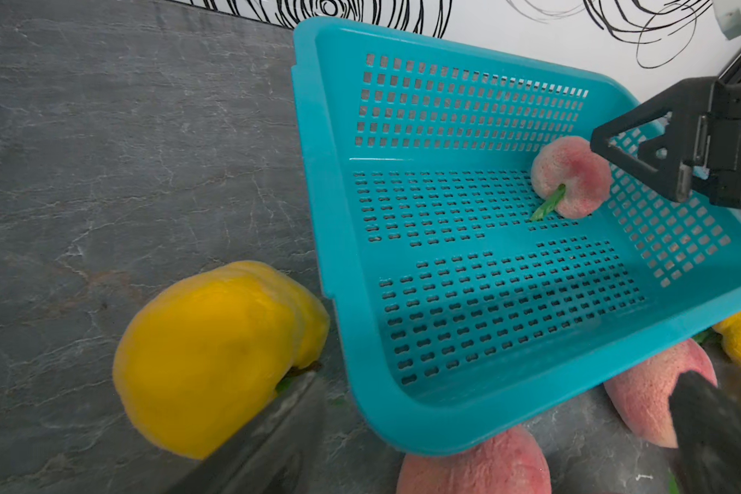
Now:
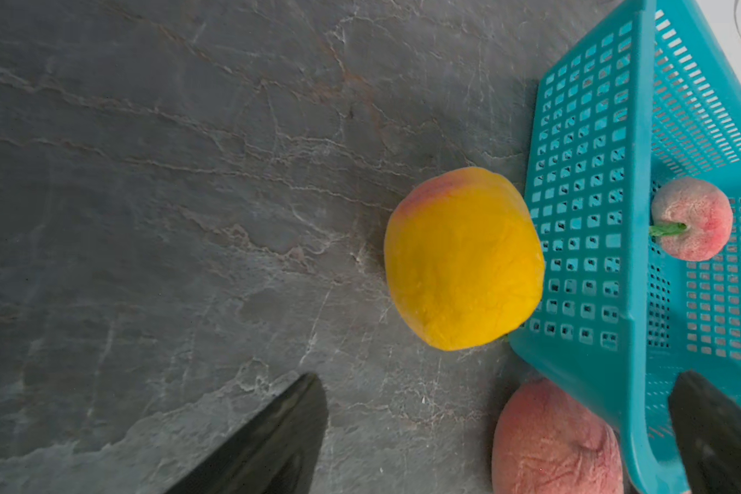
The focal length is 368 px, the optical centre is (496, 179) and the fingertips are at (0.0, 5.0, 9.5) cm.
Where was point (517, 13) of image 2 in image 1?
[293, 135]
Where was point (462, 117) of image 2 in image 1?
[250, 241]
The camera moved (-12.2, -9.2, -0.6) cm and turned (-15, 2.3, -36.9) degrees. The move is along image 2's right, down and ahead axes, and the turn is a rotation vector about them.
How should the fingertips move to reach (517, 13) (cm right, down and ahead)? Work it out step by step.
Match in image 1: (293, 135)
Lens distortion: small
With the camera's turn undone = (293, 135) rotated by (15, -2.3, 36.9) degrees = (359, -103)
Shift in x = 359 - 517 = -158 px
Pixels from centre = 359 - 496 = -137 px
Depth = (focal length · move right - pixels from centre · move ahead) / shift = (368 · (-12.2) - (-137) · (-0.6)) / (-158) = (-4489.6 - 82.2) / (-158) = -4571.8 / (-158) = 28.9 cm
Right of the camera ≈ 1.7 cm
Down from the camera ≈ -12.2 cm
Offset = (right, down, depth) - fingertips = (1.7, -12.2, 28.9) - (0.0, 5.0, 9.5) = (1.7, -17.2, 19.4) cm
Between the fingers? no
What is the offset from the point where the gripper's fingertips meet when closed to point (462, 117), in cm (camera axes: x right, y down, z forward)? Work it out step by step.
Match in image 1: (250, 241)
Lens distortion: small
With the camera's turn undone = (250, 241) rotated by (15, -2.3, 36.9) degrees = (261, -27)
Shift in x = 261 - 462 = -201 px
Pixels from centre = 261 - 496 = -235 px
Depth = (focal length · move right - pixels from centre · move ahead) / shift = (368 · (-12.2) - (-235) · (-0.6)) / (-201) = (-4489.6 - 141) / (-201) = -4630.6 / (-201) = 23.0 cm
Right of the camera ≈ -2.2 cm
Down from the camera ≈ -3.7 cm
Offset = (right, down, depth) - fingertips = (-2.2, -3.7, 23.0) - (0.0, 5.0, 9.5) = (-2.2, -8.7, 13.5) cm
Between the fingers? no
